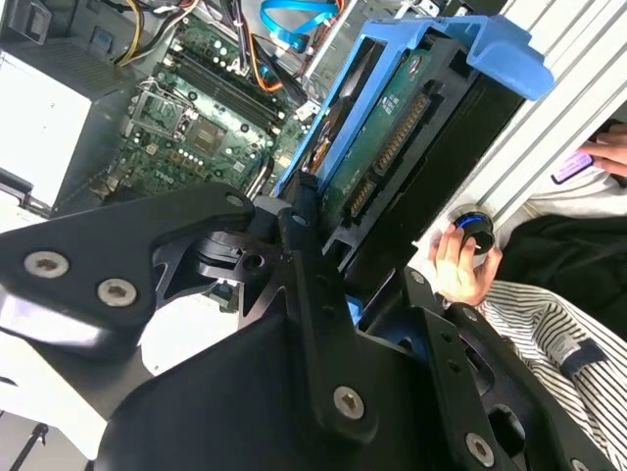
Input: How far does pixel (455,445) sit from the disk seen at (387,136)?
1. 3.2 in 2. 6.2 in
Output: 1
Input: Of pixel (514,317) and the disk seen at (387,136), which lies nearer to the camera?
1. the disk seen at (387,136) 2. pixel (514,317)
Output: 1
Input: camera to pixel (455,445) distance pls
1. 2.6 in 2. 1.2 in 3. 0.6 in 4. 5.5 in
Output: 1
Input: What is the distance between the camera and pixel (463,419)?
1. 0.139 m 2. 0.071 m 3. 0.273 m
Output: 2
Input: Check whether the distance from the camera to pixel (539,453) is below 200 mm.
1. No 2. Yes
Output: 2
